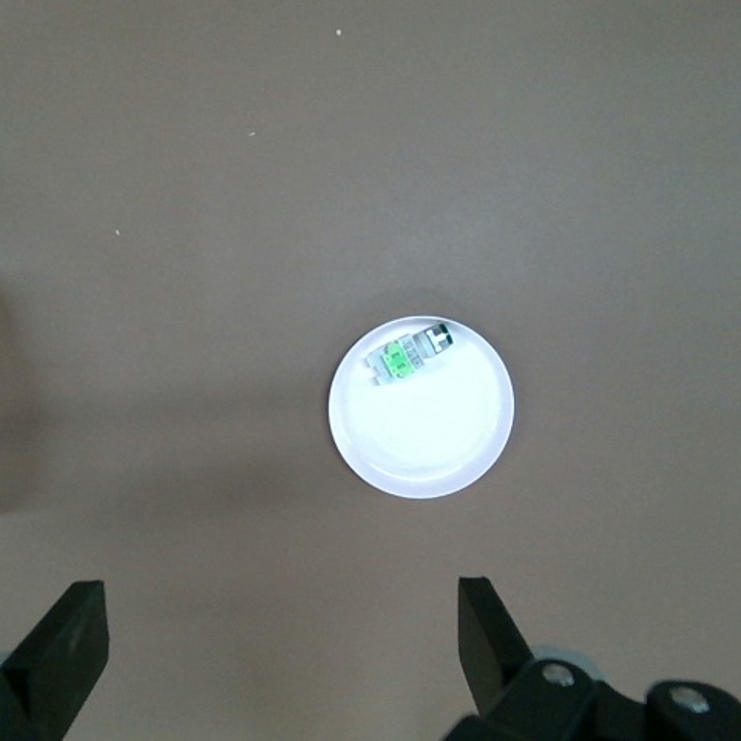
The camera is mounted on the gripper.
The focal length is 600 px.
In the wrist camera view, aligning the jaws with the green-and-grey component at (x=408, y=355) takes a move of 0.099 m to the right and 0.028 m up.
